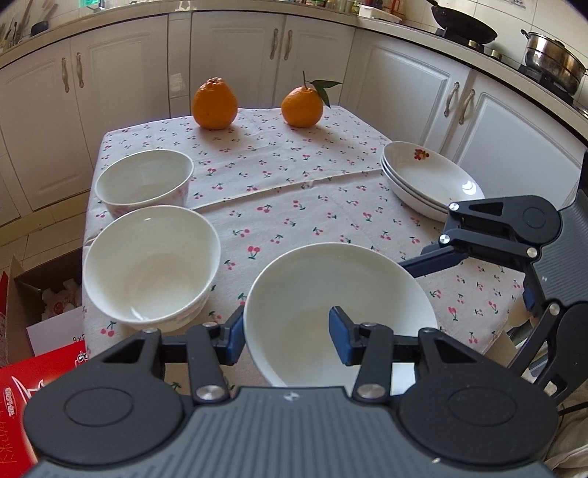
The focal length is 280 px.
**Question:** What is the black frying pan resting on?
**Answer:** It's on the stove set in the kitchen counter at the back.

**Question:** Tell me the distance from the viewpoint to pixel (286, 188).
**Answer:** Approx. 35 cm.

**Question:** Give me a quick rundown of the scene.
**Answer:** It's a kitchen with a table covered in a white cloth with a small red print, holding white bowls, a stack of white dishes and two oranges. Black gripper fingers reach in at the bottom, and another black robot arm is on the right. White cabinets and a counter with cookware are in the background.

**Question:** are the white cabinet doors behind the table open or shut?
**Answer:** shut

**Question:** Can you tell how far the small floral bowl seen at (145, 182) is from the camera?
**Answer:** Approx. 28 cm.

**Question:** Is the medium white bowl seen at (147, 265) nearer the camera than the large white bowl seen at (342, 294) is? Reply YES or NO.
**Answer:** NO.

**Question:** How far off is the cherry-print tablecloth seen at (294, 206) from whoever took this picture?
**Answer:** Approx. 33 cm.

